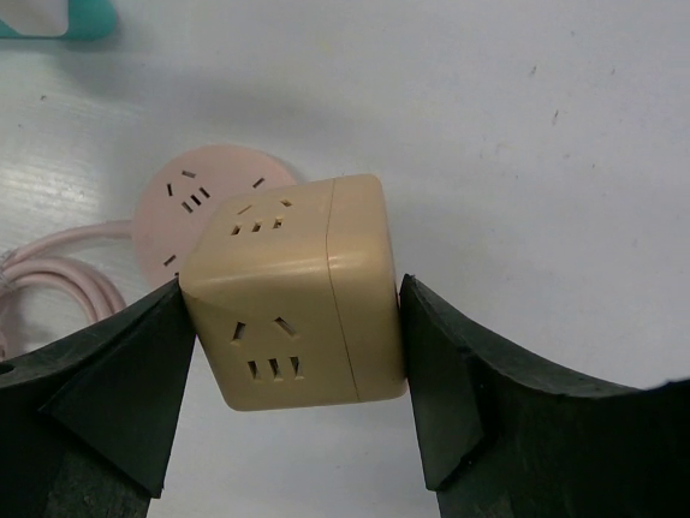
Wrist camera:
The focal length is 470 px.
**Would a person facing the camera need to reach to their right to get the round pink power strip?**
yes

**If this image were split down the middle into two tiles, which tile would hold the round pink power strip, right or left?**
left

